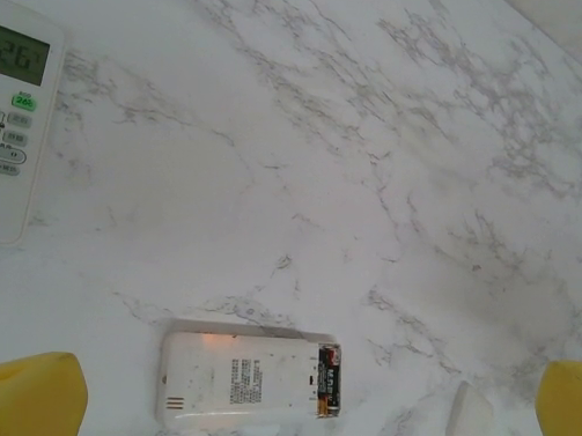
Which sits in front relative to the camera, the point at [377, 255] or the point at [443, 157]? the point at [377, 255]
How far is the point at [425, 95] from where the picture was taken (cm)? 46.5 cm
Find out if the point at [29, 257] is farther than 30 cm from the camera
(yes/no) no
